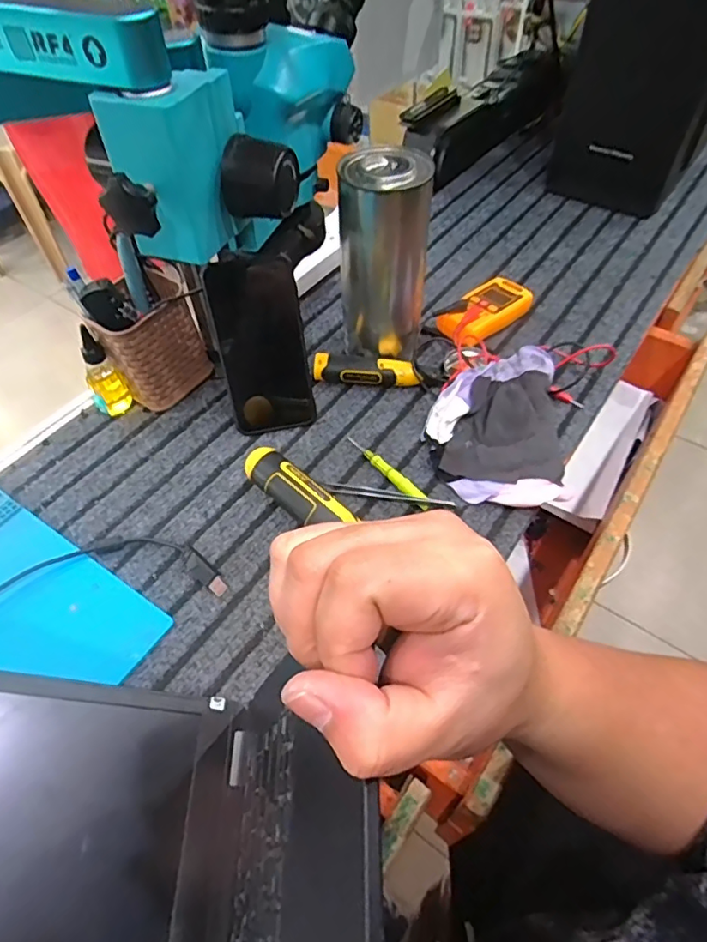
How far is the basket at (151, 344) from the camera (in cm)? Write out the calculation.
Endpoints: (146, 270), (213, 371)
True size ≈ 12.2 cm
Apparent size = √((213 - 146)² + (371 - 270)²) = 121 px
Focal length ≈ 550 px
Distance from the camera = focal length × true size / apparent size = 550 × 12.2 / 121 = 55.5 cm
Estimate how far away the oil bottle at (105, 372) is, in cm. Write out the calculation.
Endpoints: (80, 324), (120, 416)
True size ≈ 9.9 cm
Apparent size = √((120 - 80)² + (416 - 324)²) = 100 px
Distance from the camera = focal length × true size / apparent size = 550 × 9.9 / 100 = 54.5 cm
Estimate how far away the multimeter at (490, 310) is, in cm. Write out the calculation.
Endpoints: (444, 337), (525, 286)
True size ≈ 10.9 cm
Apparent size = √((525 - 444)² + (337 - 286)²) = 96 px
Distance from the camera = focal length × true size / apparent size = 550 × 10.9 / 96 = 62.4 cm
